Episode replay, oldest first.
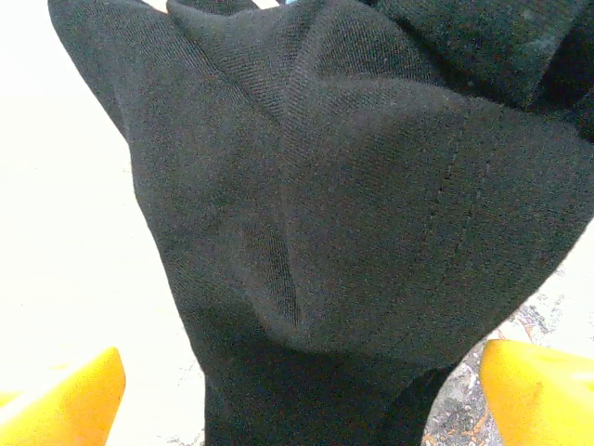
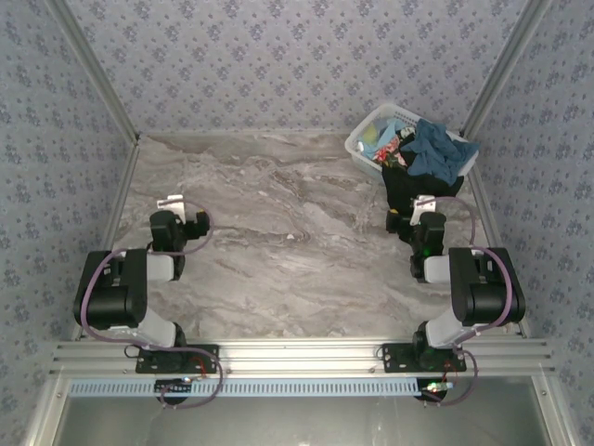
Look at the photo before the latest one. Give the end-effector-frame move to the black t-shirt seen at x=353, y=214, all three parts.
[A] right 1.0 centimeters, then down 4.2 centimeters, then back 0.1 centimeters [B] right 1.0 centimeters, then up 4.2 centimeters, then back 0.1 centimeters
[B]
